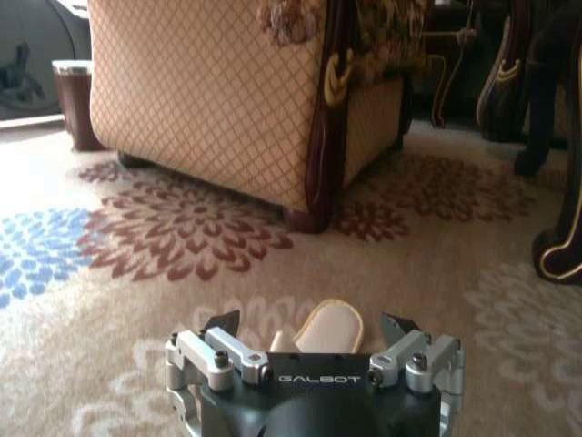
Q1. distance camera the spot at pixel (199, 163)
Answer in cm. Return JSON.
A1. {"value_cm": 79.4}

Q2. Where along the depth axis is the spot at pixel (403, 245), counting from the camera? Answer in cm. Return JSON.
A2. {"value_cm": 70.5}

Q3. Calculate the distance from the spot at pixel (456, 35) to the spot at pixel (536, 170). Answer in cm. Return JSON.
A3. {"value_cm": 81.8}

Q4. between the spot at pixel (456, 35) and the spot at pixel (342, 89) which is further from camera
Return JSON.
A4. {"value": "spot at pixel (456, 35)"}

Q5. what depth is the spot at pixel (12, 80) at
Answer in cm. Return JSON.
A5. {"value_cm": 147.5}

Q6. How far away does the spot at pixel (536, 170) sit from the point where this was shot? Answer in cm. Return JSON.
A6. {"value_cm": 115.1}

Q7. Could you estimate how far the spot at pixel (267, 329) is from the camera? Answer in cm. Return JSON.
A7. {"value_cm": 47.9}

